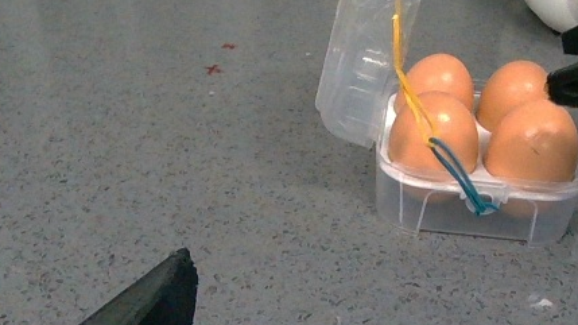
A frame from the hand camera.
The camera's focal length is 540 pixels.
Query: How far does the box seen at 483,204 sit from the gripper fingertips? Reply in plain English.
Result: 14.0 centimeters from the fingertips.
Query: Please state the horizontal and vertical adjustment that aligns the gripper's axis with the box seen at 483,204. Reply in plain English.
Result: Move the gripper 4.2 centimeters right and 6.6 centimeters down.
